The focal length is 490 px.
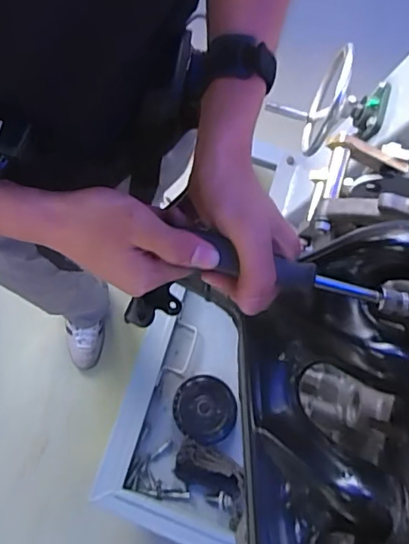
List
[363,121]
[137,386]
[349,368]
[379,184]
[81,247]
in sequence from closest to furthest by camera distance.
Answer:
[81,247], [349,368], [379,184], [363,121], [137,386]

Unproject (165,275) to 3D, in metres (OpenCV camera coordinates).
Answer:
(-0.029, -0.001, 0.335)

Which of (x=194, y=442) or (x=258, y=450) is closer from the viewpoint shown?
(x=258, y=450)

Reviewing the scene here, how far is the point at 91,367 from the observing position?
1318 millimetres

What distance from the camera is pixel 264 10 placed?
0.351 m

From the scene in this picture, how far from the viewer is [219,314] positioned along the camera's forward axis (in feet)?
4.024

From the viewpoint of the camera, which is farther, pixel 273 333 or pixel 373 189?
pixel 373 189

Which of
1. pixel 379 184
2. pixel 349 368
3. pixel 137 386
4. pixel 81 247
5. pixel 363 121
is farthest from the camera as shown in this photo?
pixel 137 386

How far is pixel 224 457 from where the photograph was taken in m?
1.221

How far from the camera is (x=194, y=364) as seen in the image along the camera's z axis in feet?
4.009

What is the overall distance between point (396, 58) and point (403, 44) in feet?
0.164

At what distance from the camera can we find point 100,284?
4.015 ft

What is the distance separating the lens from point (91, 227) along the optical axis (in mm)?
312

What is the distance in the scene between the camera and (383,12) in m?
1.474

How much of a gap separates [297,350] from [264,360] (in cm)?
2.7

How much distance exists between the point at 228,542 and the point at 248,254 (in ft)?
3.450

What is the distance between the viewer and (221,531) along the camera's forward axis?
1.194m

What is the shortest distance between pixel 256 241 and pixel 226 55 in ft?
0.500

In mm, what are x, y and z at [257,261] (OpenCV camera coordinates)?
(31, -10, 311)

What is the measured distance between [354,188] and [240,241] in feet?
1.356

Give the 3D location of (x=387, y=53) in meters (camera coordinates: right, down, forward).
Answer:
(0.551, -0.676, 1.461)

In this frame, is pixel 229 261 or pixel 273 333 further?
pixel 273 333

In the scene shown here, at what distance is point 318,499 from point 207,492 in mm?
895
